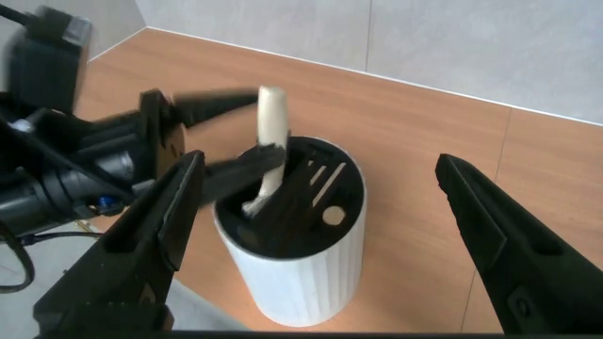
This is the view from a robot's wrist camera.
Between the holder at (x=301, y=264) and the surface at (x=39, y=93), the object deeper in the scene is the holder at (x=301, y=264).
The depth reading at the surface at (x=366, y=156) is 60.3 centimeters.
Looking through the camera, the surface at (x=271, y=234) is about 28.8 centimeters away.
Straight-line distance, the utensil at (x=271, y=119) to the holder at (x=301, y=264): 13.2 centimeters.
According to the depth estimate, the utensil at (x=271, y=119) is 26.1 centimeters from the camera.
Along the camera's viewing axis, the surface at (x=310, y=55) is 77.9 centimeters out.
